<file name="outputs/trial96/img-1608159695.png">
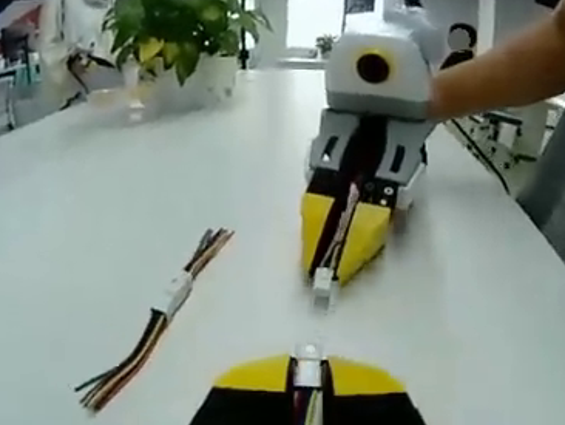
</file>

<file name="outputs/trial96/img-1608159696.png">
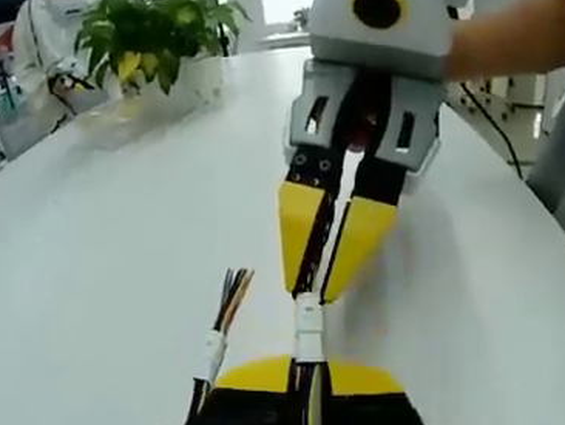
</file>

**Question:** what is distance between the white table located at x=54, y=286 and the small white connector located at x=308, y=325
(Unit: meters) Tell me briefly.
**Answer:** Close to 0.262m.

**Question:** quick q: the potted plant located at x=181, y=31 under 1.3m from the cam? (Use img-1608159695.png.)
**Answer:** yes

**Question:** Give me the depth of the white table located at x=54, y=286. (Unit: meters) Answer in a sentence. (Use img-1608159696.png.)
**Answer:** It's roughly 0.252m from the lens.

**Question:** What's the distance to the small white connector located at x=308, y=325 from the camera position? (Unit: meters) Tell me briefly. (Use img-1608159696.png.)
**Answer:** Around 0.132m.

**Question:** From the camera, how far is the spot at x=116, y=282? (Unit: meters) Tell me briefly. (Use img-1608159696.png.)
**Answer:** Somewhere near 0.249m.

